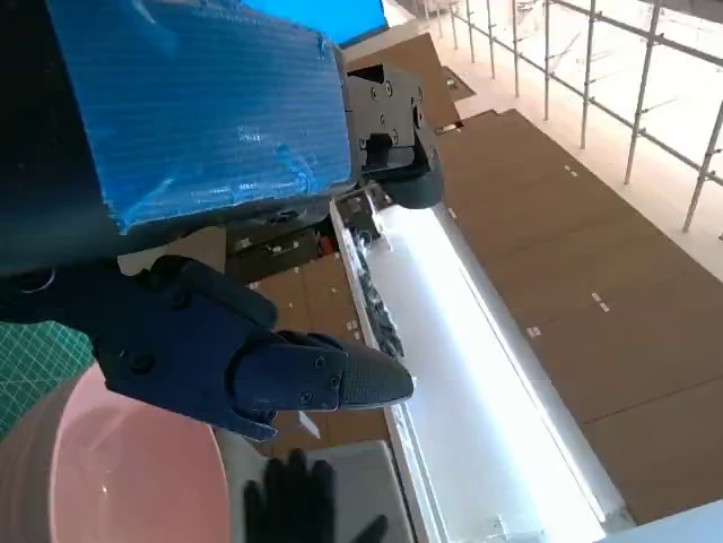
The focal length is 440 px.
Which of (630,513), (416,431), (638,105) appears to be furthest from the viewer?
(638,105)

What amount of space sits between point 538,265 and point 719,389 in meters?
0.85

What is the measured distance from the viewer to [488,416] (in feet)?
6.68

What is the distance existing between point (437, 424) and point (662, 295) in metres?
1.12

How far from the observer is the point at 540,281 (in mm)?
2088

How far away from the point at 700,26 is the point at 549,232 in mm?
1523

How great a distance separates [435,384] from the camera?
7.341 feet

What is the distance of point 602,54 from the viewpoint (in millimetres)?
3033

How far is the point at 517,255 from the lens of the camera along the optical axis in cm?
223.6

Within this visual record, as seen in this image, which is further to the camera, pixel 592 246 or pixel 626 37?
pixel 626 37

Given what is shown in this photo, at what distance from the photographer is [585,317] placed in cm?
189.1

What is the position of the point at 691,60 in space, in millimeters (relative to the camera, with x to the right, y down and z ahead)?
(1931, -1243, 2556)

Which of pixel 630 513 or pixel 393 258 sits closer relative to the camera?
pixel 630 513

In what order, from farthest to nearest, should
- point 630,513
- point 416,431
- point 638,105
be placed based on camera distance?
1. point 638,105
2. point 416,431
3. point 630,513

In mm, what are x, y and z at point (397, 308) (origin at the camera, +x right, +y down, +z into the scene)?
(221, 203, 2662)

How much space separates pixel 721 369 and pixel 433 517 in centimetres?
121.8

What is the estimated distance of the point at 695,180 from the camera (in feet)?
8.53

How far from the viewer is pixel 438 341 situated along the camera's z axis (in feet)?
7.91

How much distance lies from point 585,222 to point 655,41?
1423 millimetres

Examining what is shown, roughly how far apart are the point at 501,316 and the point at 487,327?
220 mm

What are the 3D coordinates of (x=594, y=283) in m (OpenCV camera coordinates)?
(1.060, 0.041, 1.990)

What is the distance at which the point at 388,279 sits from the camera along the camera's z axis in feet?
9.34

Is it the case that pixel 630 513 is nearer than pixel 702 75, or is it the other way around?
pixel 630 513
